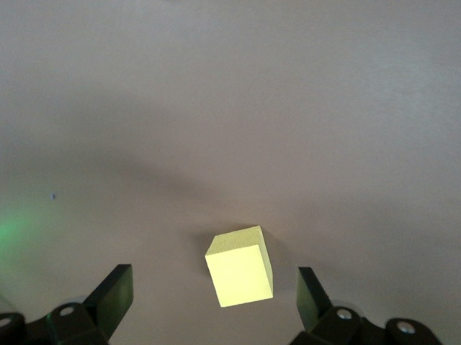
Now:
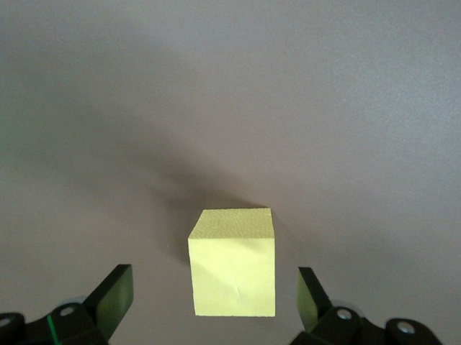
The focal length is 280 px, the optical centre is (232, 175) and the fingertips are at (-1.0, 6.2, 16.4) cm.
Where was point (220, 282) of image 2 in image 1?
[232, 281]
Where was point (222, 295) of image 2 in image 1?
[235, 289]
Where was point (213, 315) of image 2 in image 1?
[233, 304]
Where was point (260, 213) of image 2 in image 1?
[252, 230]
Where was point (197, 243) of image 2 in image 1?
[211, 257]
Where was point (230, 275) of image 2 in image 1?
[237, 275]
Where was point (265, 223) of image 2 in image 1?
[255, 236]
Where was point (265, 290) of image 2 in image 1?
[263, 281]
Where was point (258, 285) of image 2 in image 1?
[257, 279]
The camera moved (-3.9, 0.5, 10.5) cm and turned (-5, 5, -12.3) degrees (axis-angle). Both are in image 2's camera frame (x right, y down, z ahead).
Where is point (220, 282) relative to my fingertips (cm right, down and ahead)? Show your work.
Same point in image 1: (232, 281)
Lens distortion: small
Without the rotation = (232, 281) rotated by (5, -5, 12.3) degrees = (188, 250)
Disparity in x = 188 - 220 = -32 px
Pixels from centre = 188 - 232 = -44 px
Depth = (focal length · move right - pixels from centre · move ahead) / disparity = (280 · (-3.9) - (-44) · 10.5) / (-32) = (-1092 - (-462)) / (-32) = -630 / (-32) = 19.7 cm
Right of the camera = (x - centre x) · depth / focal length = (220 - 232) · 19.7 / 280 = -0.8 cm
Down from the camera = (y - centre y) · depth / focal length = (282 - 175) · 19.7 / 280 = 7.5 cm
Offset = (right, down, depth) - fingertips = (-0.8, 7.5, 19.7) - (-1.0, 6.2, 16.4) = (0.2, 1.3, 3.3) cm
Between the fingers? no
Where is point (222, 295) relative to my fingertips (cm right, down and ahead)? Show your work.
Same point in image 1: (235, 289)
Lens distortion: small
Without the rotation = (235, 289) rotated by (5, -5, 12.3) degrees = (190, 258)
Disparity in y = 258 - 295 = -37 px
Pixels from centre = 258 - 175 = 83 px
Depth = (focal length · move down - pixels from centre · move ahead) / disparity = (280 · 0.5 - 83 · 10.5) / (-37) = (140 - 871.5) / (-37) = -731.5 / (-37) = 19.8 cm
Right of the camera = (x - centre x) · depth / focal length = (222 - 232) · 19.8 / 280 = -0.7 cm
Down from the camera = (y - centre y) · depth / focal length = (295 - 175) · 19.8 / 280 = 8.5 cm
Offset = (right, down, depth) - fingertips = (-0.7, 8.5, 19.8) - (-1.0, 6.2, 16.4) = (0.3, 2.3, 3.4) cm
Between the fingers? no
